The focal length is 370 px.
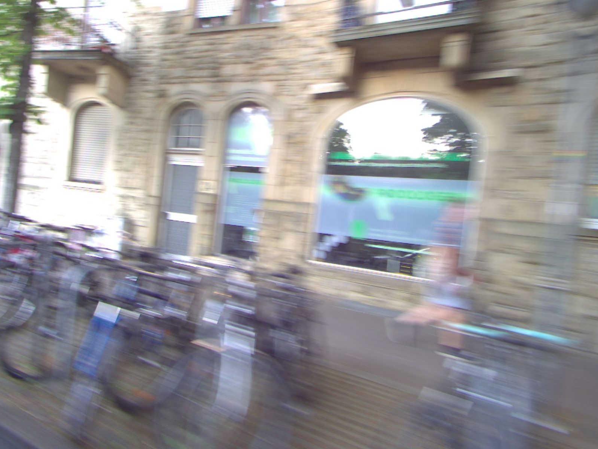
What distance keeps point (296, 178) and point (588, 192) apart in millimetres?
4692

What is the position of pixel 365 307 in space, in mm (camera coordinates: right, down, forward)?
(1161, 1410, 6542)

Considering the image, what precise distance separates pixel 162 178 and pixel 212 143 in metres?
1.60

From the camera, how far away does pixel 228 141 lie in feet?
27.2

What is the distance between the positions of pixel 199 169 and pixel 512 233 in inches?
249

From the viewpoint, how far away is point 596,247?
5.34 m

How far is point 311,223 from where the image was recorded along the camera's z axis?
7.34 metres

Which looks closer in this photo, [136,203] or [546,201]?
[546,201]

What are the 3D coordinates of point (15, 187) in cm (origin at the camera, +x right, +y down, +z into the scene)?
(-438, -55, 549)

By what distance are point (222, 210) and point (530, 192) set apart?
5.77 m

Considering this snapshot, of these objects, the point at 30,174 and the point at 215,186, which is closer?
the point at 215,186

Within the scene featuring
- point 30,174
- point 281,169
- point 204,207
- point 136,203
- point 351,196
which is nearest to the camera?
point 351,196

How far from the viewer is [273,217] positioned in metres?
7.57

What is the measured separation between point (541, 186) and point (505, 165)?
0.59 m

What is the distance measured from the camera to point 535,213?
579 centimetres

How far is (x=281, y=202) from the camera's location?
7.58 m

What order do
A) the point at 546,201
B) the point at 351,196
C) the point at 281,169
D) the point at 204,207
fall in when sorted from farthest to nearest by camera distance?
the point at 204,207, the point at 281,169, the point at 351,196, the point at 546,201

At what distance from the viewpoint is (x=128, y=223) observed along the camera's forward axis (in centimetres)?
856

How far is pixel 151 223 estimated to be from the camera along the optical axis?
8.57 m

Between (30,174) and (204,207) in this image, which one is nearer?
(204,207)

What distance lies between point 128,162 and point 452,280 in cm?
769

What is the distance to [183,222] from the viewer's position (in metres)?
8.59

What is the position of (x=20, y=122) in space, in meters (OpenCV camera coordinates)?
(-4.31, -1.51, 5.52)
